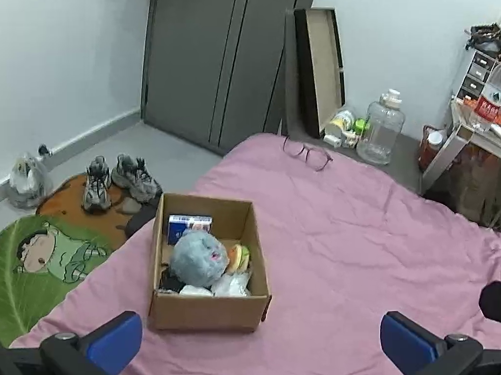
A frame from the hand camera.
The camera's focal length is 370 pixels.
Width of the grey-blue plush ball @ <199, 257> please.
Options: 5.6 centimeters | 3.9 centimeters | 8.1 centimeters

8.1 centimeters

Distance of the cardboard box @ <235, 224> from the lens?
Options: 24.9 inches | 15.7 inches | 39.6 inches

24.9 inches

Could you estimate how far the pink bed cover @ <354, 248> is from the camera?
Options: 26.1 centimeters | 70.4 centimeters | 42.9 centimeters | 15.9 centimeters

70.4 centimeters

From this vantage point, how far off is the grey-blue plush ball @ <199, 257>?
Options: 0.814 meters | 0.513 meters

0.513 meters

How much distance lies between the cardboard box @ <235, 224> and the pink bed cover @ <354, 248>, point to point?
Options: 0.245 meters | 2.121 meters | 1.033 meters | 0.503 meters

0.245 meters

